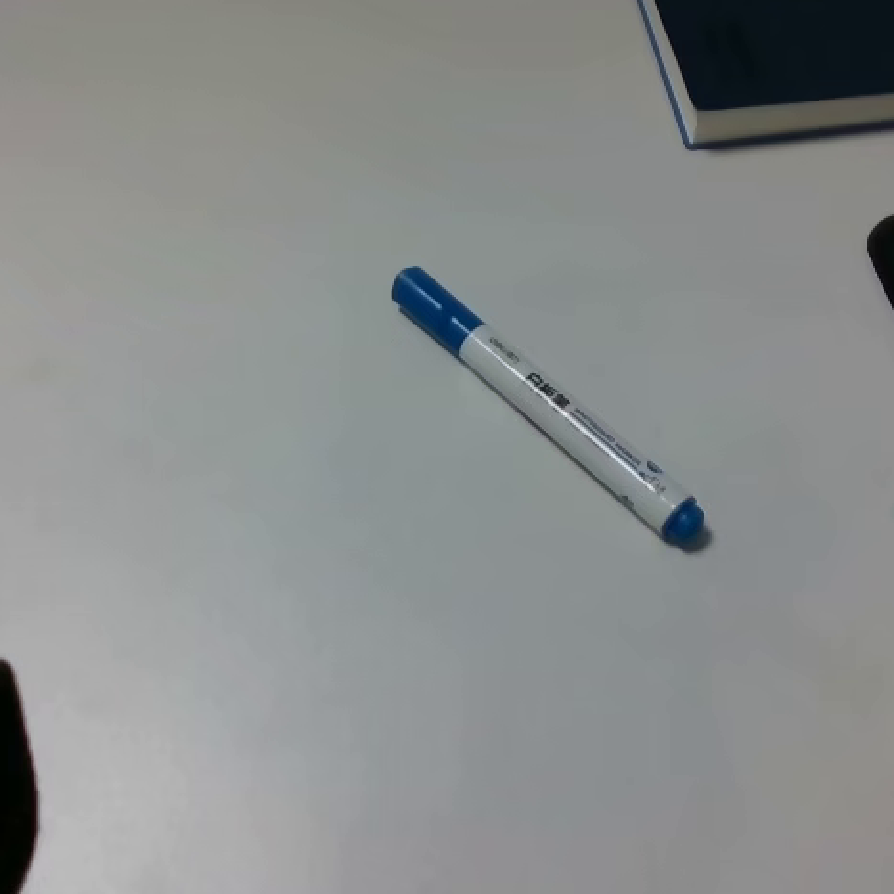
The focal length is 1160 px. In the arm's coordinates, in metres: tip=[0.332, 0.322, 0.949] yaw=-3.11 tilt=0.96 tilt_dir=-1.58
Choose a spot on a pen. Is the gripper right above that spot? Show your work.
Pen: pixel (552, 410)
Where the gripper would land: below the picture
Offset right in the picture ~ 0.038 m
Offset up in the picture ~ 0.172 m
Picture right, in the arm's axes = (cos(yaw), sin(yaw)) = (cos(-3.11), sin(-3.11)) = (-1.000, -0.032)
Picture up, in the arm's axes = (-sin(yaw), cos(yaw)) = (0.032, -1.000)
Move = offset right * picture right + offset up * picture up = 0.038 * (-1.000, -0.032) + 0.172 * (0.032, -1.000) = (-0.032, -0.173) m
New position = tip + move = (0.332, 0.322) + (-0.032, -0.173) = (0.300, 0.149) m
Distance to move = sqrt((-0.032)**2 + (-0.173)**2) = 0.176 m
Lined up (within 0.02 m)? 0.176 >= 0.02, so no
